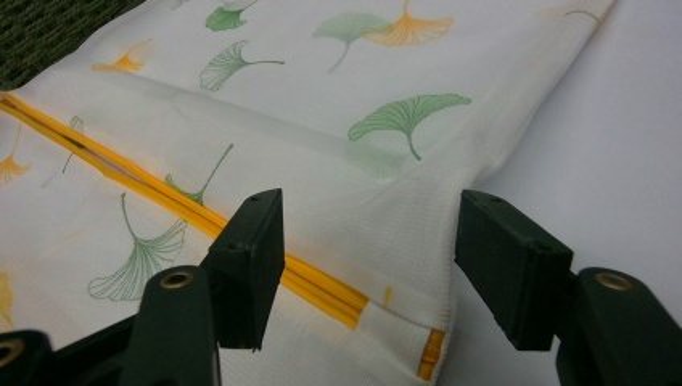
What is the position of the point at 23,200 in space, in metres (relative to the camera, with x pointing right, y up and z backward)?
(-0.201, -0.005, -0.220)

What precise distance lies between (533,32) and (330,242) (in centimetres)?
15.6

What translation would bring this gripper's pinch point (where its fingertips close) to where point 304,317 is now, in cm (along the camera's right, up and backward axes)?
(-2.2, -3.9, -1.4)

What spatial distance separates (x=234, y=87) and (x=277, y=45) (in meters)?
0.046

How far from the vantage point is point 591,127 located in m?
0.144

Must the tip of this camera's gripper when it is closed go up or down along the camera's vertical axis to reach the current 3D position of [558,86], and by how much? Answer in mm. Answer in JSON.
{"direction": "up", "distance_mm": 56}

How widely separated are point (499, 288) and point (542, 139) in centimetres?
9.6

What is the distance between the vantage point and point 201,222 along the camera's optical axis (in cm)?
16.5

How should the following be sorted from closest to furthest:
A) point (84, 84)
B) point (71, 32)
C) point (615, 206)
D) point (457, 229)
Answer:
point (457, 229)
point (615, 206)
point (84, 84)
point (71, 32)

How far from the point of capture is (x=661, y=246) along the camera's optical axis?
0.113 meters

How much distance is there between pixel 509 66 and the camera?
6.88 inches

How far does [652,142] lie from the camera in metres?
0.134

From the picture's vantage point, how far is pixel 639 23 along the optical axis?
0.561 feet

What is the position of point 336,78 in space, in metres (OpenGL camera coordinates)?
(-0.002, 0.068, -0.206)

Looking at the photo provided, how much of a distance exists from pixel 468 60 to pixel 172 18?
0.921 feet

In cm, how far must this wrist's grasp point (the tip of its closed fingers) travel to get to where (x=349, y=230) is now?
3.0

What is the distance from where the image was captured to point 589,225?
0.400 feet

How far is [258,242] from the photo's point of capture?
7.4 centimetres

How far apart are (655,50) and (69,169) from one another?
329 millimetres

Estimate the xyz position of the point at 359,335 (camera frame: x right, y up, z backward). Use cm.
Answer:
(0.6, -4.8, -11.6)

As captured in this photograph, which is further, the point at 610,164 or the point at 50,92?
the point at 50,92

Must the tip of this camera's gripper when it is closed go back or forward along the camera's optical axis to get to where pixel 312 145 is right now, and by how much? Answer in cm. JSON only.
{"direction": "forward", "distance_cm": 6.4}

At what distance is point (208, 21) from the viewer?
300 millimetres

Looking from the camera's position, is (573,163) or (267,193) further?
(573,163)

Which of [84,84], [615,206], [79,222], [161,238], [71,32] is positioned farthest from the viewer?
[71,32]

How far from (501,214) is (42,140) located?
0.311m

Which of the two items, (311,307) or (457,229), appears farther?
(311,307)
